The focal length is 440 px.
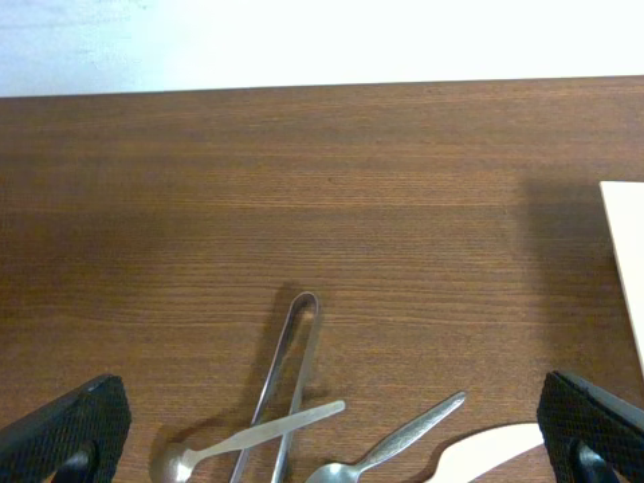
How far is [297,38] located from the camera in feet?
1.32

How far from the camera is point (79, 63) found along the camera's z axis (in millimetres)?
441

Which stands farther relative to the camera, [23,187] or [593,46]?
[23,187]

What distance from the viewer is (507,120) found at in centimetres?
40.6

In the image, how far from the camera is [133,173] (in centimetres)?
41.6

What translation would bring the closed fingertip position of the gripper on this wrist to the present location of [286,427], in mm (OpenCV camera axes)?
(-26, 89, 193)

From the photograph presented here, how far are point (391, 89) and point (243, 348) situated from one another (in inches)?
11.36

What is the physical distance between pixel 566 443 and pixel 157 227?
36.1cm

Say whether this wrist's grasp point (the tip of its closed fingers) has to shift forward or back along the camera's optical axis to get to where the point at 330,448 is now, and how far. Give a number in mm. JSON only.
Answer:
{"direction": "forward", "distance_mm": 194}

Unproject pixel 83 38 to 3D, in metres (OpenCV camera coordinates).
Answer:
(-0.224, -0.191, 0.415)

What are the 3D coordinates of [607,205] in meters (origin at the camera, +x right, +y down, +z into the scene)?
(0.202, -0.025, 0.299)

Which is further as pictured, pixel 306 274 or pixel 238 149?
pixel 238 149

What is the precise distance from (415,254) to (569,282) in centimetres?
11.9

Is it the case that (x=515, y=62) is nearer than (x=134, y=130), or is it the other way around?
(x=515, y=62)

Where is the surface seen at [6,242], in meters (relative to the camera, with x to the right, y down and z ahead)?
(-0.279, 0.001, 0.392)

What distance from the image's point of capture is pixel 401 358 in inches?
12.31

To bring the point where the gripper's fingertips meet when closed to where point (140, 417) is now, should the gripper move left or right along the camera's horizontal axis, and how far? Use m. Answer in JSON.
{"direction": "left", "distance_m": 0.131}

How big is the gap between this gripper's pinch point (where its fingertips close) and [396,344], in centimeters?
23.3

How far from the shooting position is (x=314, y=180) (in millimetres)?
394

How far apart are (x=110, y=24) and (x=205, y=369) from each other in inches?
12.64

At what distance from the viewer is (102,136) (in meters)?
0.44

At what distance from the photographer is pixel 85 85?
465 mm

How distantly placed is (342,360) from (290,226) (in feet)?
0.40

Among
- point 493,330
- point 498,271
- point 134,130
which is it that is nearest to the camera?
point 493,330

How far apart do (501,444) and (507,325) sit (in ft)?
0.27

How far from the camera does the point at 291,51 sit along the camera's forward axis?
0.42 meters

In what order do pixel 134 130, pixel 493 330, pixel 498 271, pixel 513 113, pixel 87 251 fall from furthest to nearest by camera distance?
pixel 134 130 → pixel 513 113 → pixel 87 251 → pixel 498 271 → pixel 493 330
